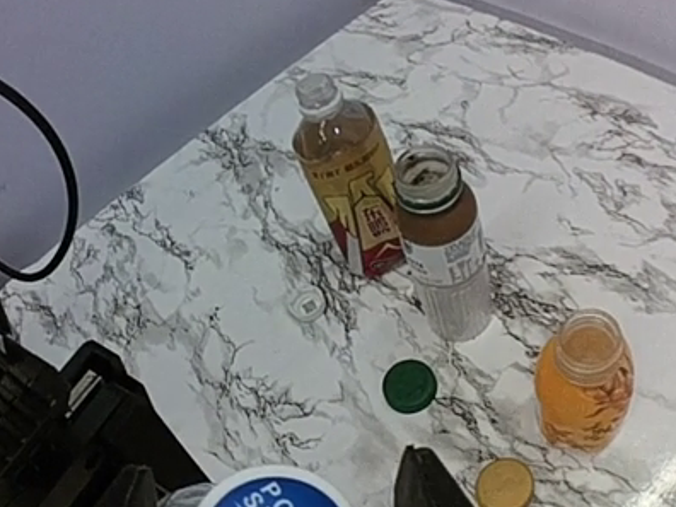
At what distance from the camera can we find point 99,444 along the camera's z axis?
0.584 ft

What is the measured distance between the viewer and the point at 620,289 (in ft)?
1.41

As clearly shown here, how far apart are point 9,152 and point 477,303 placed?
551mm

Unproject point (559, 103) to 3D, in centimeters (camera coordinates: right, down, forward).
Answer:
(22.9, -14.7, 56.2)

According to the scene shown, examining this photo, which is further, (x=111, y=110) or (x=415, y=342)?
(x=111, y=110)

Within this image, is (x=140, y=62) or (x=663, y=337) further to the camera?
(x=140, y=62)

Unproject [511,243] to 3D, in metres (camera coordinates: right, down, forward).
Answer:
(0.147, -0.007, 0.486)

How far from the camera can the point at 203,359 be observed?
1.659 ft

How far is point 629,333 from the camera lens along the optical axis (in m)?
0.41

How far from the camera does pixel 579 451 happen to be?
1.211 ft

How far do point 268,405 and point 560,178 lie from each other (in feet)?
1.05

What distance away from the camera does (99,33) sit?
0.61 m

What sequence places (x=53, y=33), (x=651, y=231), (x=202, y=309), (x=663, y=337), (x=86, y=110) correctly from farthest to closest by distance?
1. (x=86, y=110)
2. (x=53, y=33)
3. (x=202, y=309)
4. (x=651, y=231)
5. (x=663, y=337)

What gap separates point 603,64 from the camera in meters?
0.57

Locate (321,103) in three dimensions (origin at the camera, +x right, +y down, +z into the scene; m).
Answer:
(-0.010, -0.101, 0.389)

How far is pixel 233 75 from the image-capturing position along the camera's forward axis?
764mm

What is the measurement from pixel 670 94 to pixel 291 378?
45.7 cm

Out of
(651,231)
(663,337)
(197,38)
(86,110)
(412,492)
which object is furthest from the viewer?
(197,38)

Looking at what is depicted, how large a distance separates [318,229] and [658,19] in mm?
417

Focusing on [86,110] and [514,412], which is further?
[86,110]

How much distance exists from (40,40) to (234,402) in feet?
1.48

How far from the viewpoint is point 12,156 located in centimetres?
62.1

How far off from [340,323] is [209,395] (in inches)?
4.96
